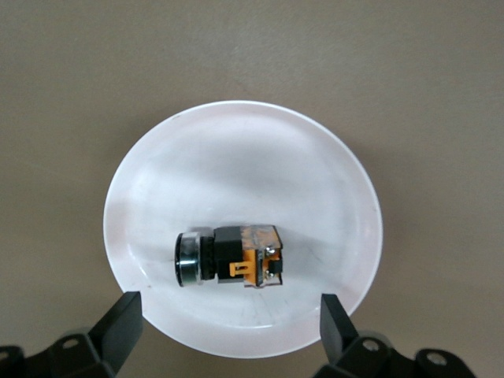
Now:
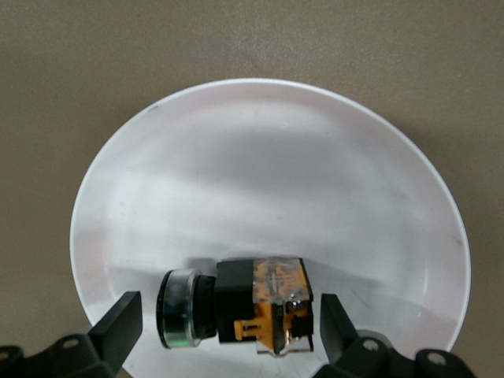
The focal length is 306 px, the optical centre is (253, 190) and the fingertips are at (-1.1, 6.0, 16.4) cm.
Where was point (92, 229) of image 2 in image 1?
[119, 204]
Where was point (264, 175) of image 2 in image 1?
[249, 166]
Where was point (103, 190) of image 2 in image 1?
[130, 175]
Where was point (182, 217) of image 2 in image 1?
[187, 196]
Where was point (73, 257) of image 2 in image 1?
[105, 224]
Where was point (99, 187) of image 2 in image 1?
[128, 172]
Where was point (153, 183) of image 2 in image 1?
[167, 171]
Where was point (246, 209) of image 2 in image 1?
[234, 190]
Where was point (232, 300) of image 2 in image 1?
[228, 248]
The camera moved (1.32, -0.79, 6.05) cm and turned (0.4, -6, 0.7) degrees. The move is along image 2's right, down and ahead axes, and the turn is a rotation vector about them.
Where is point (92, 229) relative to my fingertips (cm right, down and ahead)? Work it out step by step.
Same point in image 1: (119, 204)
Lens distortion: small
Corrected for the turn = (119, 204) rotated by (-0.4, 6, -0.7) degrees = (156, 207)
Disparity in x = 156 − 92 = 64 px
Pixels from centre = 156 − 253 = -97 px
Depth = (focal length × move right − pixels from centre × move ahead) / disparity = (306 × 1.32 − (-97) × 6.05) / 64 = (403.92 − (-586.85)) / 64 = 990.77 / 64 = 15.5 cm
Right of the camera = (x − centre x) × depth / focal length = (92 − 253) × 15.5 / 306 = -8.2 cm
Down from the camera = (y − centre y) × depth / focal length = (229 − 190) × 15.5 / 306 = 2.0 cm
Offset = (right, down, depth) − fingertips = (-8.2, 2.0, 15.5) − (-1.1, 6.0, 16.4) = (-7.1, -4.0, -0.9) cm
Would closing now pinch that exact spot? no
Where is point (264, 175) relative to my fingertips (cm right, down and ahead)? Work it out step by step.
Same point in image 1: (249, 166)
Lens distortion: small
Corrected for the turn = (249, 166) rotated by (-0.4, 6, -0.7) degrees = (281, 168)
Disparity in x = 281 − 264 = 17 px
Pixels from centre = 281 − 253 = 28 px
Depth = (focal length × move right − pixels from centre × move ahead) / disparity = (306 × 1.32 − 28 × 6.05) / 17 = (403.92 − 169.4) / 17 = 234.52 / 17 = 13.8 cm
Right of the camera = (x − centre x) × depth / focal length = (264 − 253) × 13.8 / 306 = 0.5 cm
Down from the camera = (y − centre y) × depth / focal length = (175 − 190) × 13.8 / 306 = -0.7 cm
Offset = (right, down, depth) − fingertips = (0.5, -0.7, 13.8) − (-1.1, 6.0, 16.4) = (1.6, -6.7, -2.6) cm
Would closing now pinch that exact spot? no
